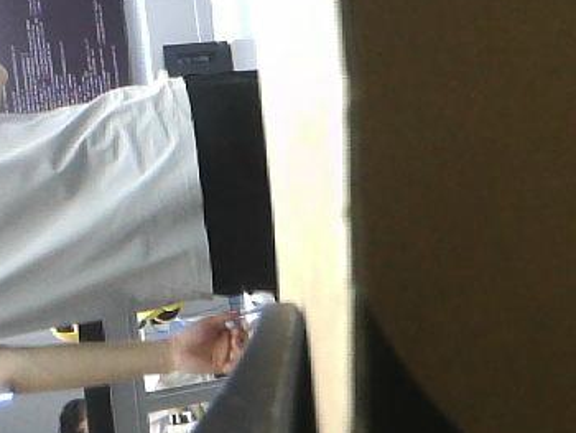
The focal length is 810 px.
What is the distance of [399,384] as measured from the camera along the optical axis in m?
0.092

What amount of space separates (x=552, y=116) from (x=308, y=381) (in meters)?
0.044

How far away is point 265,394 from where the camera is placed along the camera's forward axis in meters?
0.092

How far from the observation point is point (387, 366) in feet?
0.295

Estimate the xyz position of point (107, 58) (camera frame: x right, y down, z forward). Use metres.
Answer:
(-0.763, -0.671, 3.432)

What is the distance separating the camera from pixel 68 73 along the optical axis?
3386mm

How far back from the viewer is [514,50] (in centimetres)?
8.2

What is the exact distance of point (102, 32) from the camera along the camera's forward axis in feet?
11.253

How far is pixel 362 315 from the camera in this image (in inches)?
3.47

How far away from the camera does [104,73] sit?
3.423 metres

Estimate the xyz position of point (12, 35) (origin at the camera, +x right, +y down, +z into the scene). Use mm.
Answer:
(-1126, -743, 3328)

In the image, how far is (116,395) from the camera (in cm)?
124.4

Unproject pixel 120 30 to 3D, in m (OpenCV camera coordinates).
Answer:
(-0.714, -0.796, 3.452)
